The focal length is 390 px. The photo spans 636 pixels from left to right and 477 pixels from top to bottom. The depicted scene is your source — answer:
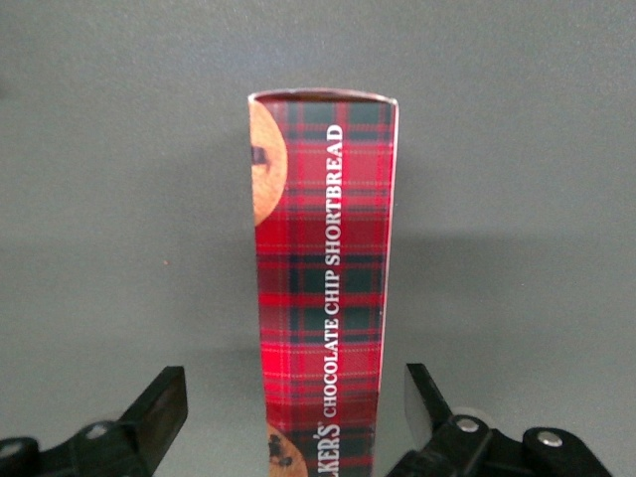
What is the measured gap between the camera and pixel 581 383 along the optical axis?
8.79 inches

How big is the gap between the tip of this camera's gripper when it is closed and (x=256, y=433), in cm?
9.0

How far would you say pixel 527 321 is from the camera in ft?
0.693

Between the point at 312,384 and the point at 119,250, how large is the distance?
5.05 inches

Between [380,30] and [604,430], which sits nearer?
[380,30]

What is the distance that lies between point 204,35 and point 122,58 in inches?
1.47

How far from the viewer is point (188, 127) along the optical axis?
17.7 centimetres

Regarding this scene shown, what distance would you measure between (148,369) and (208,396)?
0.036 meters

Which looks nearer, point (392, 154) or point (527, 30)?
point (392, 154)

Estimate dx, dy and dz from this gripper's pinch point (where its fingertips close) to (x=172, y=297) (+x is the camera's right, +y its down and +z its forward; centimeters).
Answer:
(-6.5, -2.4, 3.7)

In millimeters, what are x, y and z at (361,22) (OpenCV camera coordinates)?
(18, -96, 167)

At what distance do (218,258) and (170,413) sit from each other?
0.080 m

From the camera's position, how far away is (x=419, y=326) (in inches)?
8.32

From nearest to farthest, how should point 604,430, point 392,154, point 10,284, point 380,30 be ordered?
point 392,154, point 380,30, point 10,284, point 604,430

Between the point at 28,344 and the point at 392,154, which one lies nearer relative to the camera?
the point at 392,154

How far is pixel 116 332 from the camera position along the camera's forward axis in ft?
0.677

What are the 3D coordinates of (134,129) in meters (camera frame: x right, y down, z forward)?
(-0.086, -0.053, 0.177)

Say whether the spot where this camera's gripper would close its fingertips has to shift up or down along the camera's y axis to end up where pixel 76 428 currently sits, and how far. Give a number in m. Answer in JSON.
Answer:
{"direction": "down", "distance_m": 0.055}

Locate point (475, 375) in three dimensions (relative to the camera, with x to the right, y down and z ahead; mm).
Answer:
(89, 76, 221)

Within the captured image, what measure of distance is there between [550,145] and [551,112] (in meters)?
0.015

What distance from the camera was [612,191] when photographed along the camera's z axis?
0.191 m

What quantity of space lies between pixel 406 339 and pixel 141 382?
150 millimetres

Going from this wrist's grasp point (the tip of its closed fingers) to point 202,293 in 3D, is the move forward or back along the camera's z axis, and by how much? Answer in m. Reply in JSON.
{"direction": "forward", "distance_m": 0.037}

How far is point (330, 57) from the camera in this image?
17.0 centimetres

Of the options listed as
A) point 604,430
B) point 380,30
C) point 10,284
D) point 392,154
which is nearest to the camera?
point 392,154

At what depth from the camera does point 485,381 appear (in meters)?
0.222

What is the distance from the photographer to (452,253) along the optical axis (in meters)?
0.200
